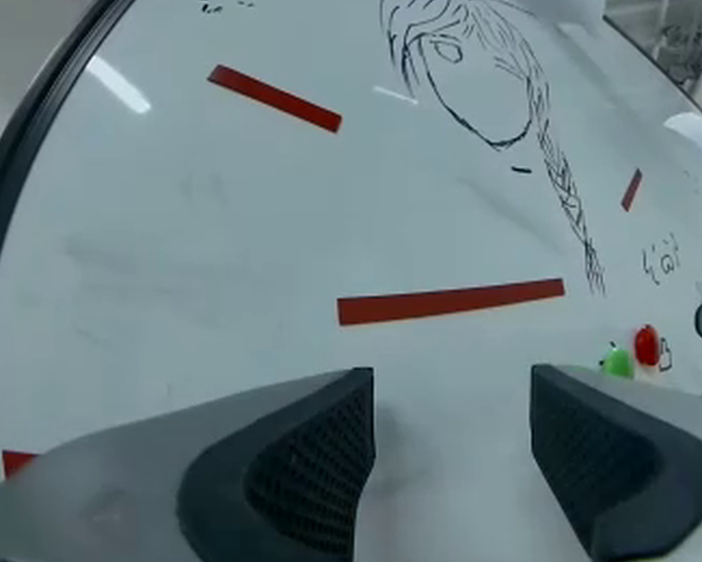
Query: Guess how far the spot at 359,480 is from the lens. [centimeters]
Result: roughly 9.8 cm
Query: Verify: the spot at 221,176 has smaller depth from the camera than the spot at 556,57. True or false?
Result: true
Query: Distance of the spot at 206,197 from the lens (centimeters)?
Result: roughly 12.4 cm
Query: How far are the spot at 208,180 and the spot at 359,480 from each other (centimeters)?
Result: roughly 11.6 cm
Query: How far into the scene is the spot at 208,180, counting from the camera (centimeters)?
Result: roughly 12.5 cm
Query: What's the distance from my viewpoint to the spot at 571,208 (centimeters)?
Result: roughly 18.0 cm
